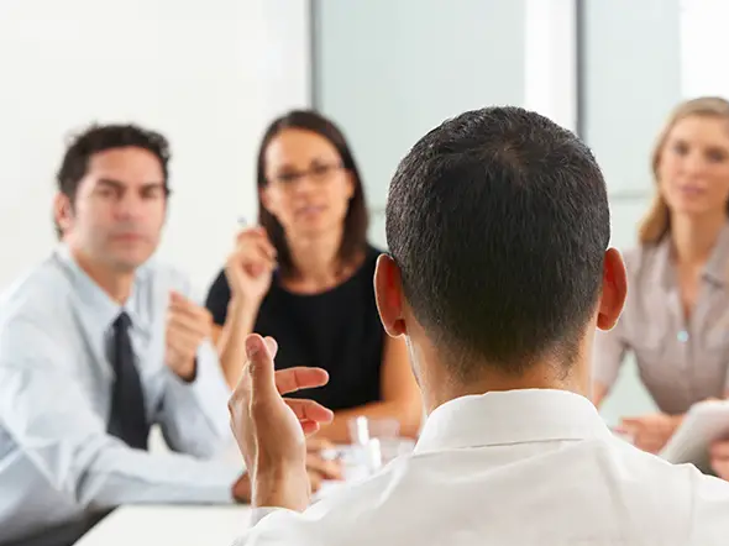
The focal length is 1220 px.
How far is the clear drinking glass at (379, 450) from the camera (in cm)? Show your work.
Opposite edges: (350, 446), (413, 446)
True size ≈ 11.3 cm
Size in pixels = 413 − 350 = 63 px
Distance = focal length × true size ÷ size in pixels = 1220 × 11.3 ÷ 63 = 218.8 cm
